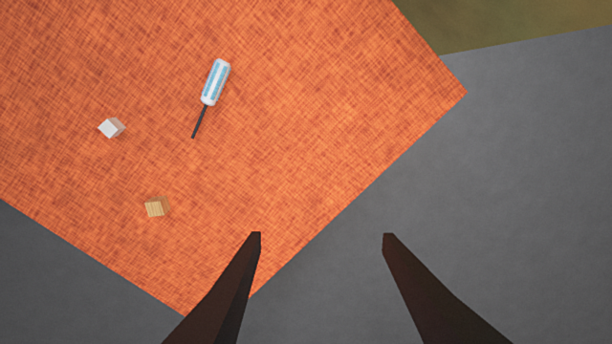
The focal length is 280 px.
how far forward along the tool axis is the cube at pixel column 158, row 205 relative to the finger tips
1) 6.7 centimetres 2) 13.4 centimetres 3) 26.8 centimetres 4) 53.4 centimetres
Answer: 3
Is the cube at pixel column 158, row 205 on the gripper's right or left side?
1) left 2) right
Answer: 1
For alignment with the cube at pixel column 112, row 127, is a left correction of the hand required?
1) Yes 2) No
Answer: 1
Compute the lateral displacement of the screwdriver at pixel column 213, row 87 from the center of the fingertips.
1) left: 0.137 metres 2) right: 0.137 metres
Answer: 1
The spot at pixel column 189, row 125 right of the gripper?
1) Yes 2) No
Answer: 2
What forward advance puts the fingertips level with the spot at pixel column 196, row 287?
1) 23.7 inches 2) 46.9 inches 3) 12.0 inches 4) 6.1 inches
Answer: 3
